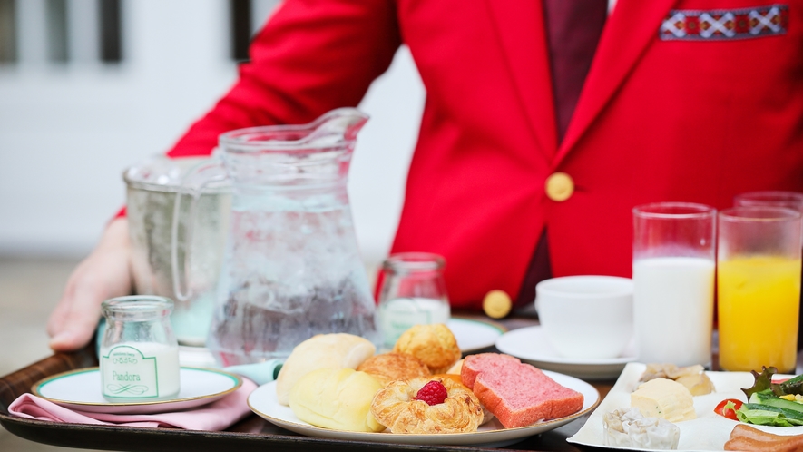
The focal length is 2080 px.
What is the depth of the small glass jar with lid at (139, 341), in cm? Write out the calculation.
Endpoints: (140, 295), (140, 401)
True size: about 8.0 cm
Apparent size = 401 - 295 = 106 px
Distance from the camera = focal length * true size / apparent size = 2080 * 8.0 / 106 = 157.0 cm
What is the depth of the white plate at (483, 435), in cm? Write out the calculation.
Endpoints: (258, 415), (599, 402)
True size: about 24.5 cm
Apparent size = sqrt((599 - 258)^2 + (415 - 402)^2) = 341 px
Distance from the camera = focal length * true size / apparent size = 2080 * 24.5 / 341 = 149.4 cm
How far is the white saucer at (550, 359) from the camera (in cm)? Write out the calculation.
Endpoints: (497, 339), (635, 360)
True size: about 11.4 cm
Apparent size = sqrt((635 - 497)^2 + (360 - 339)^2) = 140 px
Distance from the camera = focal length * true size / apparent size = 2080 * 11.4 / 140 = 169.4 cm
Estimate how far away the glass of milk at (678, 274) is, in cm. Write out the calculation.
Endpoints: (677, 202), (677, 366)
True size: about 13.3 cm
Apparent size = 366 - 202 = 164 px
Distance from the camera = focal length * true size / apparent size = 2080 * 13.3 / 164 = 168.7 cm
